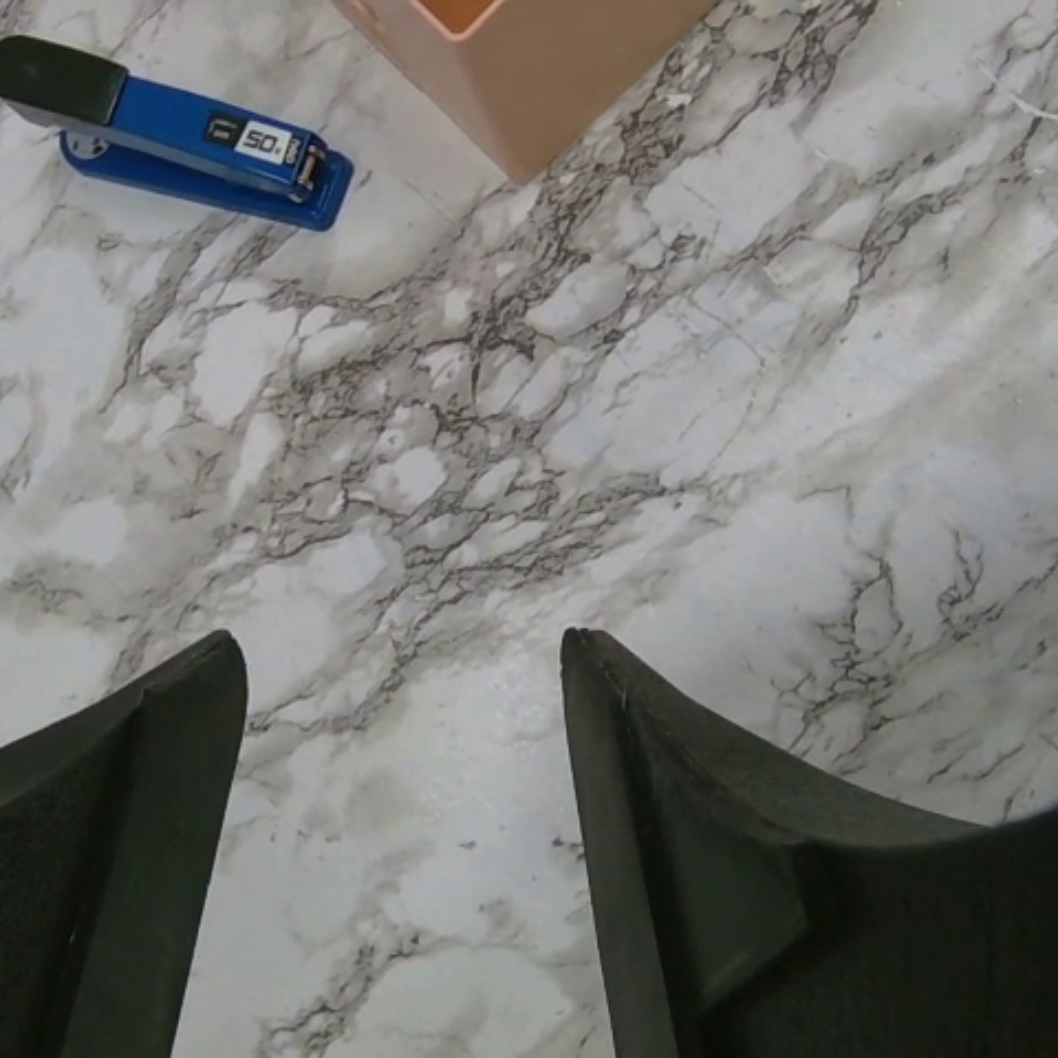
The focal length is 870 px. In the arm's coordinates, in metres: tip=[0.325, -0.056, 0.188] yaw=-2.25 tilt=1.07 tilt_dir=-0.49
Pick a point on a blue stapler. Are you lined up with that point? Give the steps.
Blue stapler: at (139, 133)
Where the gripper would land if lowered vertically: (573, 666)
Error right in the picture ≈ -0.156 m
Error up in the picture ≈ 0.209 m
Picture right, in the arm's axes = (cos(yaw), sin(yaw)) = (cos(-2.25), sin(-2.25)) = (-0.628, -0.778)
Picture up, in the arm's axes = (-sin(yaw), cos(yaw)) = (0.778, -0.628)
Move = error right × picture right + error up × picture up = -0.156 × (-0.628, -0.778) + 0.209 × (0.778, -0.628) = (0.261, -0.010) m
Goal = tip + move = (0.325, -0.056) + (0.261, -0.010) = (0.586, -0.066) m
Distance to move = √(0.261² + (-0.010)²) = 0.261 m
Lined up (within 0.02 m)? 0.261 ≥ 0.02, so no
